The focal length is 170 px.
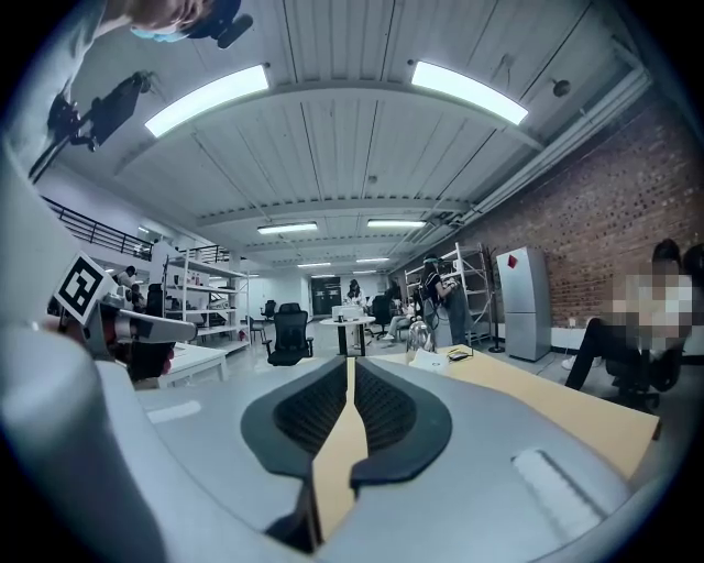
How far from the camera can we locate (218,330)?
2607 mm

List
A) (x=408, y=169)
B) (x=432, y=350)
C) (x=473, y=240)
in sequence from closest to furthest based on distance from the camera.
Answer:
(x=432, y=350)
(x=408, y=169)
(x=473, y=240)

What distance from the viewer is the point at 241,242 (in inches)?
162.45

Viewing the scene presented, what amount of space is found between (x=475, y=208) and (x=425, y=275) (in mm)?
1799

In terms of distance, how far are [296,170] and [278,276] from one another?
3684 millimetres

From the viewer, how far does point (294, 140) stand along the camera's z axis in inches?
60.43

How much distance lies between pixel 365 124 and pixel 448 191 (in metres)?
1.97

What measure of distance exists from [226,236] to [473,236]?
5870mm

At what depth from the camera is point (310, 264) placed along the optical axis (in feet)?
16.25

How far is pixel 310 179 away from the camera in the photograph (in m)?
2.24

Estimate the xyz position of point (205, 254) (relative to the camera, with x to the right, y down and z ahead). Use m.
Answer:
(-6.652, -0.962, 6.041)

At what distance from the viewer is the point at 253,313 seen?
4.84 metres

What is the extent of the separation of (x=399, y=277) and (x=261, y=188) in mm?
4478

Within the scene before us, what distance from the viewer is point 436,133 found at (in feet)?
4.79

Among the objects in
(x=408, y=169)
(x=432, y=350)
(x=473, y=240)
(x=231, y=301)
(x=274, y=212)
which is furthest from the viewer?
(x=231, y=301)

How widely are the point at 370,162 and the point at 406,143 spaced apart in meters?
0.53

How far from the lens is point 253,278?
16.451 feet

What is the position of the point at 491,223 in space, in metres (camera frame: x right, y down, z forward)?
(2.600, -0.984, 2.550)

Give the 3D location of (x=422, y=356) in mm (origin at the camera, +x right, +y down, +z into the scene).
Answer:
(279, 324, 601)

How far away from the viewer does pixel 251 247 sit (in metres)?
4.38

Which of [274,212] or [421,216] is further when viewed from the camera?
[421,216]

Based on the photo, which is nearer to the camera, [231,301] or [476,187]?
[476,187]
